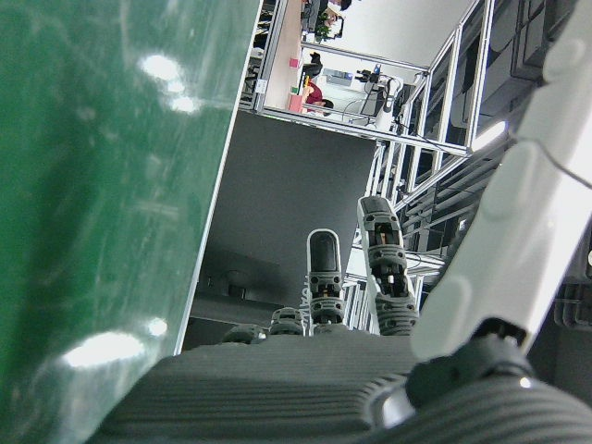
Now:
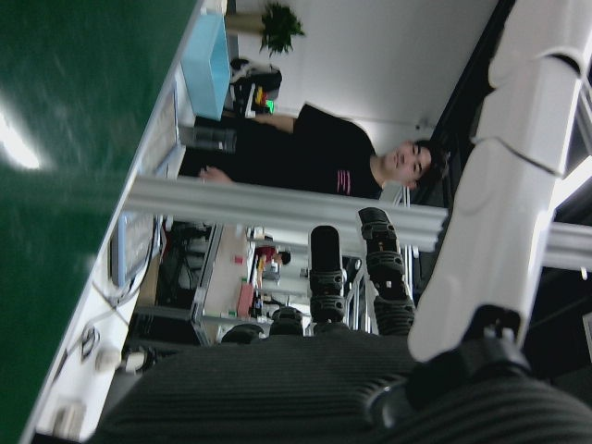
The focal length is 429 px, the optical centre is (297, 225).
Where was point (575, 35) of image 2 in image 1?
out of view
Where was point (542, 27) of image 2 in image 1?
out of view
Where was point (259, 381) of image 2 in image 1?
on the gripper
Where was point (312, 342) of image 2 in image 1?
on the gripper
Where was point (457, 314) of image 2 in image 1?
on the gripper
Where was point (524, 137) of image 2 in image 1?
moved
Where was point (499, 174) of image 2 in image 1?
moved
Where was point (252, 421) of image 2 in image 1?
on the gripper
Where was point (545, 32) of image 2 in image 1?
out of view
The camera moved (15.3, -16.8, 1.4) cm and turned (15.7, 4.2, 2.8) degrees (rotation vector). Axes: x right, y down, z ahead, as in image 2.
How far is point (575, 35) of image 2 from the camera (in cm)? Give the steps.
Same point in image 1: out of view, so can't triangulate
Estimated depth: about 7.8 cm
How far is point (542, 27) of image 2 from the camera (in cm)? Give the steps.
Same point in image 1: out of view, so can't triangulate
Estimated depth: about 8.1 cm
